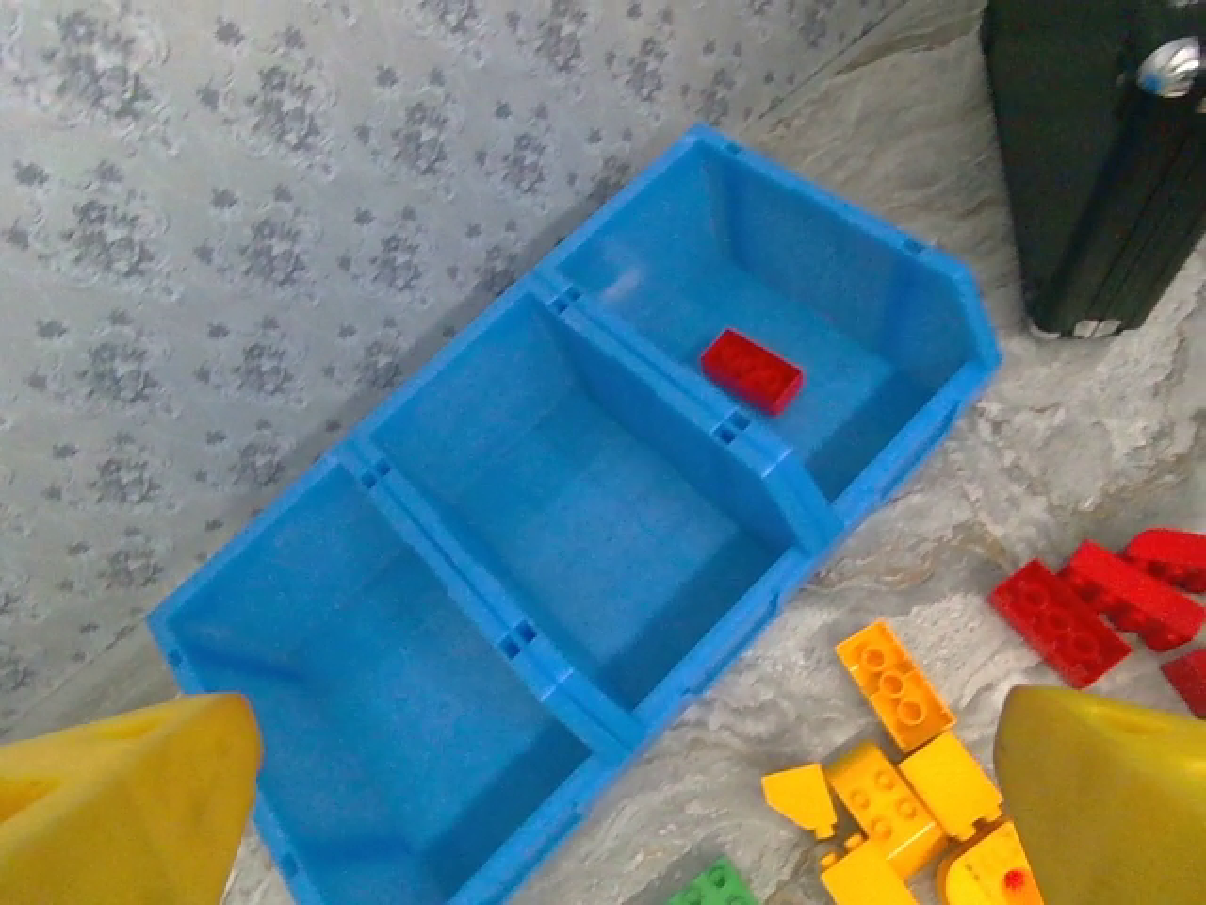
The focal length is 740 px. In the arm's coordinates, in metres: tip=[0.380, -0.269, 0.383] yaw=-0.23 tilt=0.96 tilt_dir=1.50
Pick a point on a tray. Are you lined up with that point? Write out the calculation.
Tray: pixel (566, 312)
Where the gripper would land, going straight down: (774, 827)
Error right in the image ≈ -0.088 m
Error up in the image ≈ 0.272 m
Image right, in the arm's axes = (cos(yaw), sin(yaw)) = (cos(-0.23), sin(-0.23)) = (0.974, -0.228)
Image up, in the arm's axes = (-sin(yaw), cos(yaw)) = (0.228, 0.974)
Move = error right * image right + error up * image up = -0.088 * (0.974, -0.228) + 0.272 * (0.228, 0.974) = (-0.024, 0.285) m
New position = tip + move = (0.380, -0.269) + (-0.024, 0.285) = (0.356, 0.016) m
Distance to move = sqrt((-0.024)^2 + 0.285^2) = 0.286 m
Lined up (within 0.02 m)? 0.286 >= 0.02, so no
